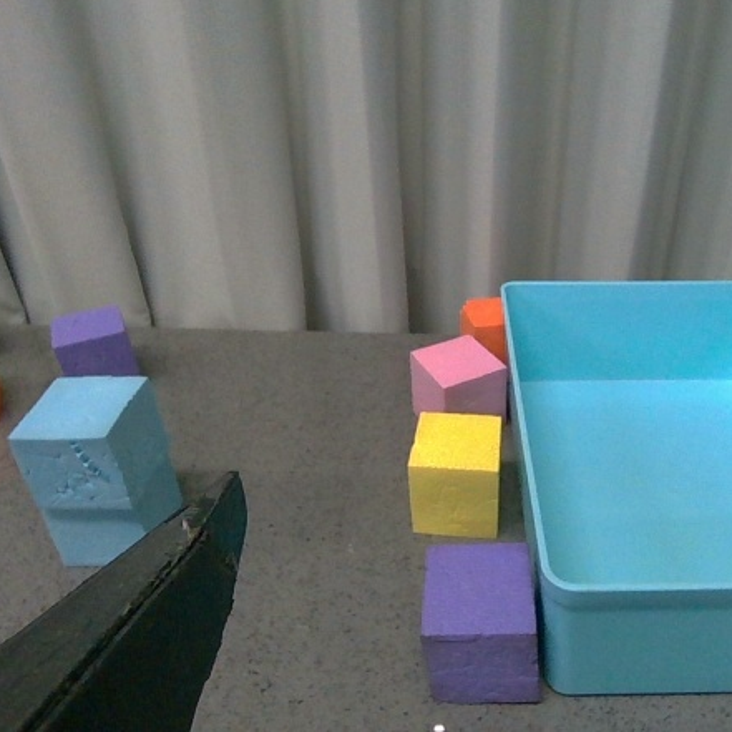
Measured sideways from the fingers, the position of the yellow block at 453,465 is 6 mm to the left.
Relative to the gripper, the blue block at 88,448 is on the left.
The approach depth from the fingertips to the blue block at 88,448 is about 226 mm.
